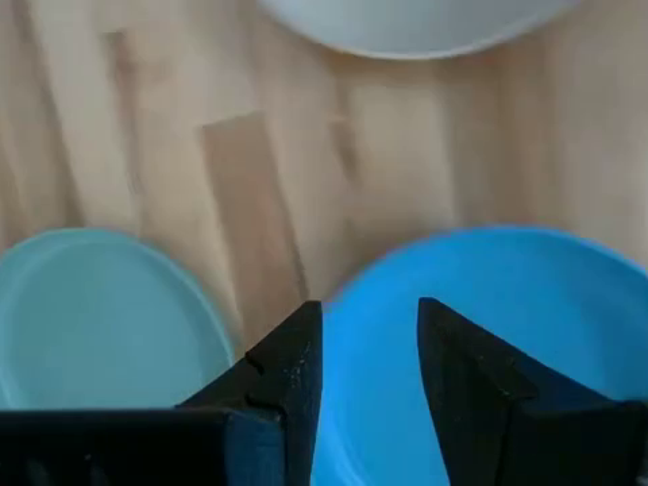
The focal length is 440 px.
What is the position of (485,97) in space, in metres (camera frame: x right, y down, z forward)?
(0.081, -0.073, 0.218)

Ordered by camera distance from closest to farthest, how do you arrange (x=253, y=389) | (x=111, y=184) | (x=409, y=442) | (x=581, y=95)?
(x=253, y=389)
(x=581, y=95)
(x=409, y=442)
(x=111, y=184)

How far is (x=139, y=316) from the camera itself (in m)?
0.276

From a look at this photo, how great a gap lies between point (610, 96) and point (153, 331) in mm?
283

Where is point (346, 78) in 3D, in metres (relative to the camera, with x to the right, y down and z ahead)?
(0.012, -0.087, 0.231)

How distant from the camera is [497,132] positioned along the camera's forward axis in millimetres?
219

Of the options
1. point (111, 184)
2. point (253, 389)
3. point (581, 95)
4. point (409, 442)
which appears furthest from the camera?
point (111, 184)

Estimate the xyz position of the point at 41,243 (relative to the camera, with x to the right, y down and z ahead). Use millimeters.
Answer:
(-173, 0, 269)

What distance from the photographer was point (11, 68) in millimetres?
272

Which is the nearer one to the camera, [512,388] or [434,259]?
[512,388]

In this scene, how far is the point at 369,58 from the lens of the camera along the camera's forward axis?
0.228 m

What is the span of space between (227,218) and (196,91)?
74 millimetres

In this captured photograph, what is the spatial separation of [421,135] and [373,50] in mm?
50

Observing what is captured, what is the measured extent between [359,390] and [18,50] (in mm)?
289

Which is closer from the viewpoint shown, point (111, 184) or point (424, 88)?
point (424, 88)

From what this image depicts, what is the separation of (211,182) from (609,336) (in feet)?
0.740

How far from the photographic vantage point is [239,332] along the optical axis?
266 millimetres

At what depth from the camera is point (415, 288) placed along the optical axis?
22.6 centimetres

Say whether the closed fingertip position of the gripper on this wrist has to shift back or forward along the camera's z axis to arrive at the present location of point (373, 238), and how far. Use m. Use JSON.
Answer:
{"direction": "forward", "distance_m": 0.131}

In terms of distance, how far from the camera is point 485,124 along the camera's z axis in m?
0.220

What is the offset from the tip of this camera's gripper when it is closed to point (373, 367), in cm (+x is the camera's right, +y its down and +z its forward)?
(1.5, 4.9, 12.9)

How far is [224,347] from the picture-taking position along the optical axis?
0.254 metres

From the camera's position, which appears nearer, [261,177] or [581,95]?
[581,95]

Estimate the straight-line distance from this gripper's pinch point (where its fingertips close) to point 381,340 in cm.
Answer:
13.2

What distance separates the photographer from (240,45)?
240 mm

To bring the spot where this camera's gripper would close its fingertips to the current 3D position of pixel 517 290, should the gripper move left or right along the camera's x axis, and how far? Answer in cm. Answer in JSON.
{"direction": "right", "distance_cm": 8.6}

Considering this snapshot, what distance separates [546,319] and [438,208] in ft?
0.257
